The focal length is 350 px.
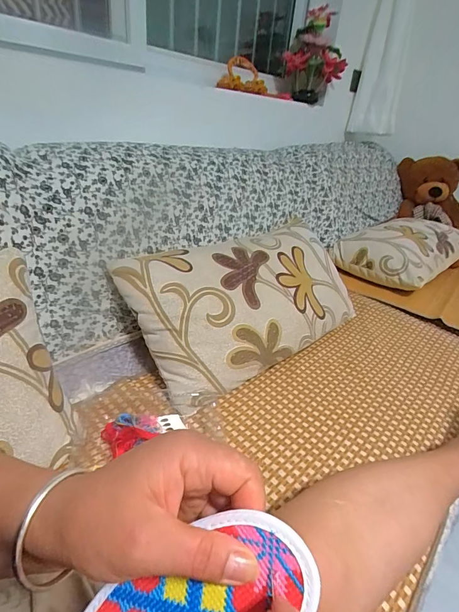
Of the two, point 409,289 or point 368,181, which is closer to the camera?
point 409,289

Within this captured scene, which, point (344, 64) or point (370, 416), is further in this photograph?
point (344, 64)

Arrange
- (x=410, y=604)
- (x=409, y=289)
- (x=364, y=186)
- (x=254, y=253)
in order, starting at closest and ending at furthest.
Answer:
(x=410, y=604)
(x=254, y=253)
(x=409, y=289)
(x=364, y=186)

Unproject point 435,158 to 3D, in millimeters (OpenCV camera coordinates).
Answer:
(1039, -744, 1778)

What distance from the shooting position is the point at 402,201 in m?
1.856

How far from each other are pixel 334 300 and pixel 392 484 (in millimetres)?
523

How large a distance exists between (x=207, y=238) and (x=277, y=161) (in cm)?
48.5

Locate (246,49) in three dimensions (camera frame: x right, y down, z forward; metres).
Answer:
(0.083, -1.281, 1.757)

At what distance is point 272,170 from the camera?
1.165 metres

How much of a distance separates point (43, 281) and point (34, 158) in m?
0.270

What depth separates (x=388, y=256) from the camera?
1.242 m

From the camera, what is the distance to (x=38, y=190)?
0.656 m

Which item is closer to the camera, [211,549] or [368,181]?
[211,549]

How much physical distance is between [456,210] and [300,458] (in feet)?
5.622

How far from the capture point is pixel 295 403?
719 mm

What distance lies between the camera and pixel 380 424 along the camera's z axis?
68.6cm

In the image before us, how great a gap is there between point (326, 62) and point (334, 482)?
1.552m

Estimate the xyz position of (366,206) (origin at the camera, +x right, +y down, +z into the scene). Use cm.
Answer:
(60.5, -44.1, 155.7)

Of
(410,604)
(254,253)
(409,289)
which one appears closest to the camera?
(410,604)

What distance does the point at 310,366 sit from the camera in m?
0.827

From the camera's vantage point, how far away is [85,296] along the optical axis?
70.5 cm

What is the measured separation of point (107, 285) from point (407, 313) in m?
0.946

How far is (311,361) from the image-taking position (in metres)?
0.846
